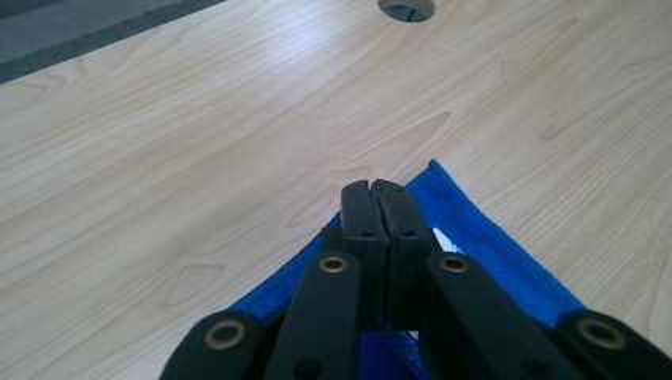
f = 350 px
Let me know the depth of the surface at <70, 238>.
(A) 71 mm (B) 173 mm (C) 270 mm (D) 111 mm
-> B
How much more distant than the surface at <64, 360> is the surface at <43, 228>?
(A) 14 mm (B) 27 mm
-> B
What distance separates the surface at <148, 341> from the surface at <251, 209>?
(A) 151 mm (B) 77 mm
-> B
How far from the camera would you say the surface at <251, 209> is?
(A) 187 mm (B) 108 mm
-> A
